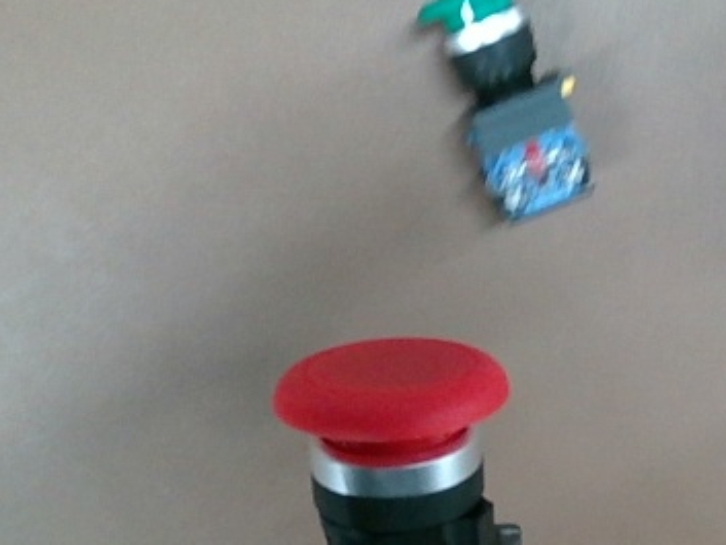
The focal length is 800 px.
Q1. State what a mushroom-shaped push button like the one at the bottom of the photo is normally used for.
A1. Stopping a machine, often in an emergency

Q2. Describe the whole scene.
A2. A red mushroom-shaped push button with a silver collar and black body stands out near the bottom of the photo, against a plain brownish surface. Near the top right is a blurry switch-like part with a green top, a silver ring, and a black, grey and blue body.

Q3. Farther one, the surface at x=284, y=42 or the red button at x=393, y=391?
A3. The surface at x=284, y=42.

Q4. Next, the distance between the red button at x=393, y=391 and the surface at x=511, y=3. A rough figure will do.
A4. 176 mm.

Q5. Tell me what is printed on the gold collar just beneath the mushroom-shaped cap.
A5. The collar beneath the cap is silver rather than gold, and no printing is visible on it.

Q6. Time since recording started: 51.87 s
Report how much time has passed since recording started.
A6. 51.87 s have passed since recording started.

